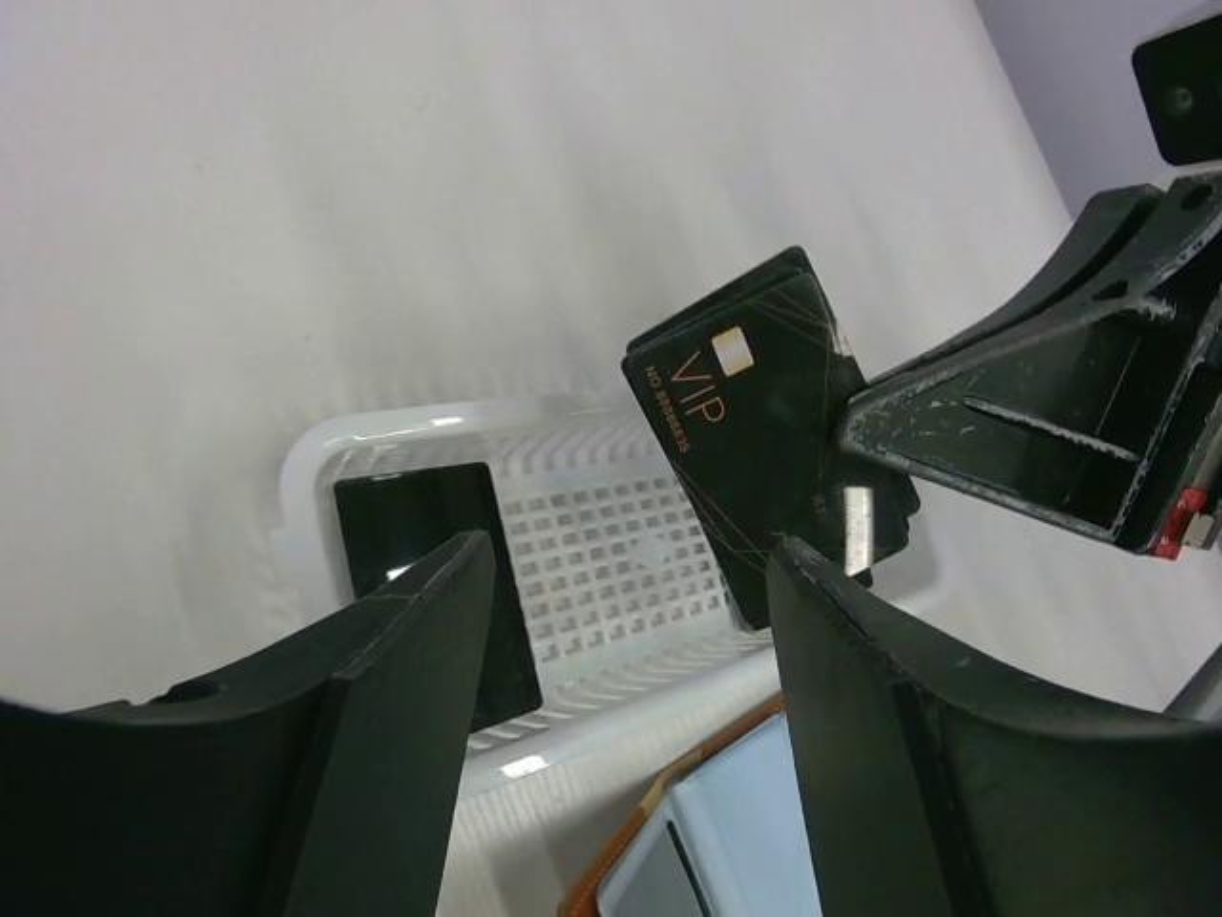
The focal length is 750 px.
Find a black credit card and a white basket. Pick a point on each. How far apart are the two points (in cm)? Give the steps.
Black credit card: pixel (745, 383), depth ≈ 19.6 cm
White basket: pixel (625, 602), depth ≈ 28.0 cm
Gap in the image plane ≈ 8.0 cm
Depth gap = 28.0 − 19.6 = 8.4 cm
Total distance = √(gap in the image plane² + depth gap²) = √(8.0² + 8.4²) = 11.6 cm
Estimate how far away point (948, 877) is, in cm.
6.6
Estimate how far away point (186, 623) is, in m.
0.204
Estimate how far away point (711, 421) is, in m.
0.197
